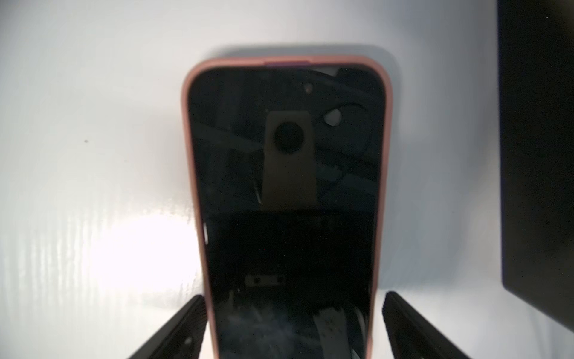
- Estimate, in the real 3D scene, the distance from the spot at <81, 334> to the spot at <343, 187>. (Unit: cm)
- About 14.0 cm, straight-line.
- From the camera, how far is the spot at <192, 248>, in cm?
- The spot at <192, 248> sits about 9.2 cm away.
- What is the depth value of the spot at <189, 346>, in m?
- Close to 0.079 m.
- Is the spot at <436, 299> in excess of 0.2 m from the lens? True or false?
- False.
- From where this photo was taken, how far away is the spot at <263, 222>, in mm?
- 83 mm, roughly.
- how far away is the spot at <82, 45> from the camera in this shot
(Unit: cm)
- It's 7.1 cm away.
